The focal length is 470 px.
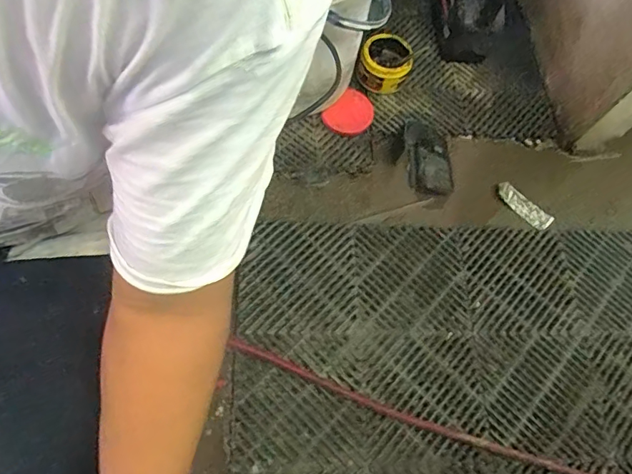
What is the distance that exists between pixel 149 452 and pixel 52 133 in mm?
223

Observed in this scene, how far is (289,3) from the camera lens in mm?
202

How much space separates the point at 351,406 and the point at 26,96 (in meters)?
0.64

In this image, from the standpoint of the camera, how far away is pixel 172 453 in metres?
0.33

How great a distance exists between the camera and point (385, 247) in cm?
84.4

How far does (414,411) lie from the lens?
0.74 m

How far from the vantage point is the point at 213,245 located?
12.06 inches

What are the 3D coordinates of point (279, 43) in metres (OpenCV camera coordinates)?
(-0.016, -0.087, 0.212)

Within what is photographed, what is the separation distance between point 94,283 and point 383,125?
0.66m

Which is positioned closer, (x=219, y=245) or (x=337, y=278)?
(x=219, y=245)

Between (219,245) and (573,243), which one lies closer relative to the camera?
(219,245)

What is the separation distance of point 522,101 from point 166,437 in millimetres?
916

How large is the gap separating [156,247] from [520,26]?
1.00 metres

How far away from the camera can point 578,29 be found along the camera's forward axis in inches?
34.46

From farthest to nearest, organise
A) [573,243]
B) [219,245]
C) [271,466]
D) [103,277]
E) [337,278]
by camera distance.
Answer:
1. [573,243]
2. [337,278]
3. [271,466]
4. [103,277]
5. [219,245]

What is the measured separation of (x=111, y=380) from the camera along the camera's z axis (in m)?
0.36

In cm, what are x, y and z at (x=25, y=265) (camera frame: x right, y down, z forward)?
(-25.9, 2.6, 42.1)

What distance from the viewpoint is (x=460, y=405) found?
2.471 ft

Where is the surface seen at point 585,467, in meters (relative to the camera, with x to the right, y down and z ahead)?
(0.415, 0.356, 0.729)

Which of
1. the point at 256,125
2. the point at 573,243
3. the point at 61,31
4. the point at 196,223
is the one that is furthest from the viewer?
the point at 573,243

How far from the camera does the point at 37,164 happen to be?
0.918 ft

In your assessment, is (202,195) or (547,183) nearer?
(202,195)

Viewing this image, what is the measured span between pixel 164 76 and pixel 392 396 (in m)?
0.65
